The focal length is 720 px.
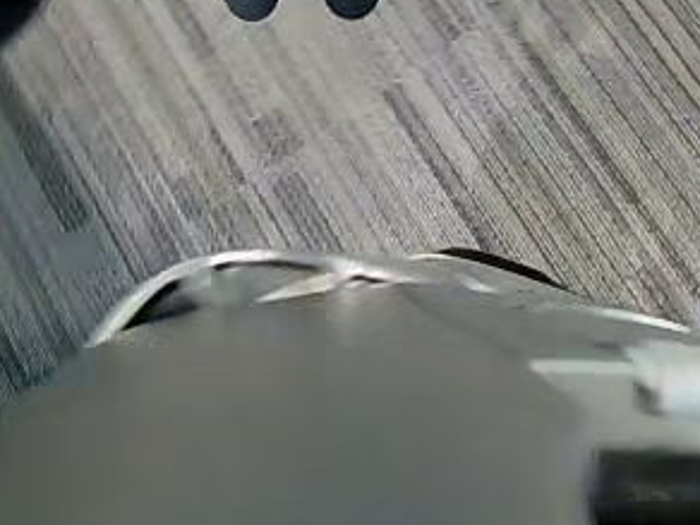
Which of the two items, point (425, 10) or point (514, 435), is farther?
point (425, 10)

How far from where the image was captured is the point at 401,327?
0.129 metres

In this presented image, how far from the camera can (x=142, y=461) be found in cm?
9.5

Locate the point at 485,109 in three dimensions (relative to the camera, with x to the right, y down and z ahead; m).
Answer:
(0.109, -0.124, 0.580)

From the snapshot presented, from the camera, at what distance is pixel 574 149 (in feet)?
1.875

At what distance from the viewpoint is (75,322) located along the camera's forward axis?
0.635 m

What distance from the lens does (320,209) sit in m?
0.600

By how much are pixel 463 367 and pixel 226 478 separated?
42mm

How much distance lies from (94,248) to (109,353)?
0.546 meters

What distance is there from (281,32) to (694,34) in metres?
0.328

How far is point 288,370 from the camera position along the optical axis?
0.111 m

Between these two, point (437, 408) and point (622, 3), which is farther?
point (622, 3)

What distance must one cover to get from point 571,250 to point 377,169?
0.164 metres

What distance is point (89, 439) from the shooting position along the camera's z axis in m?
0.095

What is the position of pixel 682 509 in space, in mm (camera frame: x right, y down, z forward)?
(40, 30, 94)

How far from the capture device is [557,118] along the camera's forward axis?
572 millimetres

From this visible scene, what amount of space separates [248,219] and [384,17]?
206 millimetres

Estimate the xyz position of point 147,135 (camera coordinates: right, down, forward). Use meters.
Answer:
(-0.179, -0.113, 0.623)

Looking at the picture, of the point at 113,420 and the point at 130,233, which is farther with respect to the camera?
the point at 130,233

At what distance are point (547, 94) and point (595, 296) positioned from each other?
0.161 m

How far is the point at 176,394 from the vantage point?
104 millimetres
